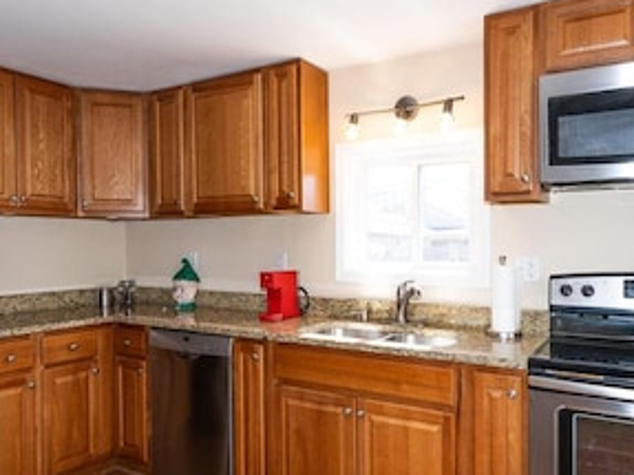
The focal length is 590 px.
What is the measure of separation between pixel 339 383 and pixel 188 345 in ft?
2.94

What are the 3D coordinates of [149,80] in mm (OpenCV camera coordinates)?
(-988, -892, 3563)

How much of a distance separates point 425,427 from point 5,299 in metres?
2.60

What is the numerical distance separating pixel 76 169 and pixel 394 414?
2421mm

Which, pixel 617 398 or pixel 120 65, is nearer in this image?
pixel 617 398

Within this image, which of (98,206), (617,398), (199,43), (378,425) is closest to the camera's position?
(617,398)

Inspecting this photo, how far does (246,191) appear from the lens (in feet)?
10.8

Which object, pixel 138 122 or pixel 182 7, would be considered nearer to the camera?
pixel 182 7

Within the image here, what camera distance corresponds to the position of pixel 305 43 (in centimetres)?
301

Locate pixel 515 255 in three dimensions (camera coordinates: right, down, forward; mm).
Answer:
(930, 99, 2812)

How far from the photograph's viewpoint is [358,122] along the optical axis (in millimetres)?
3315

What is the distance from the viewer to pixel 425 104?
123 inches

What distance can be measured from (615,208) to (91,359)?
2755 millimetres

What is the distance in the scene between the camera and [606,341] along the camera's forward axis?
7.98ft

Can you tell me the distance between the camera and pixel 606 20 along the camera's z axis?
2.37m

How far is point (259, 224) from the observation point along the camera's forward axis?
3670 mm

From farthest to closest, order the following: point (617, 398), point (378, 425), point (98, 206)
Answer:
point (98, 206) > point (378, 425) > point (617, 398)

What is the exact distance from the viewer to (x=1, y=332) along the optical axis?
2786mm

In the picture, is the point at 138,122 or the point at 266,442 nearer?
the point at 266,442

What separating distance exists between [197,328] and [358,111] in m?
1.45

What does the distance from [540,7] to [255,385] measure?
203 centimetres

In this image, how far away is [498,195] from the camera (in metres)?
2.53

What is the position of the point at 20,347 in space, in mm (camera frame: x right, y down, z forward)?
(-1500, 567, 2893)
